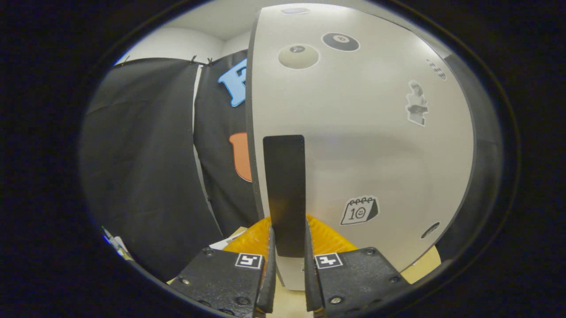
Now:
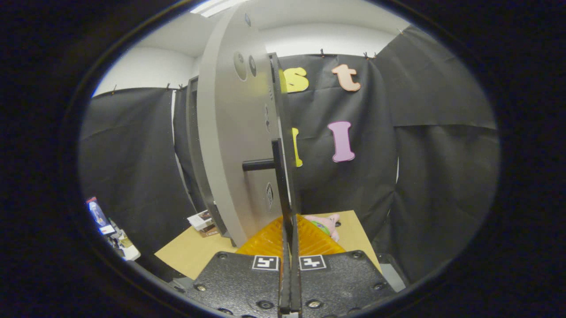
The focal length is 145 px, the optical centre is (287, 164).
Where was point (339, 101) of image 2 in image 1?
hidden
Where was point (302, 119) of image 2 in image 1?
hidden
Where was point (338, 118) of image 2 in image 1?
hidden
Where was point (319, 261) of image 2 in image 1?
on the gripper
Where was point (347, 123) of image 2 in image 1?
hidden
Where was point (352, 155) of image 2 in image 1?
hidden
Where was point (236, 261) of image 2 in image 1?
on the gripper
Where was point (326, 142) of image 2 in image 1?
hidden
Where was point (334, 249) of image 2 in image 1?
on the gripper
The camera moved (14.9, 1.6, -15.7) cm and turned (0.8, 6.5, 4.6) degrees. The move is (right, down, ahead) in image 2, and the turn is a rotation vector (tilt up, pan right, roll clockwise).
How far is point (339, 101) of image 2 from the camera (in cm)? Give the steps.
In image 1: hidden, so can't triangulate
Depth by eye ≈ 86.6 cm
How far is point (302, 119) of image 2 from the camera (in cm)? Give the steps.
In image 1: hidden, so can't triangulate
Depth by eye ≈ 92.9 cm
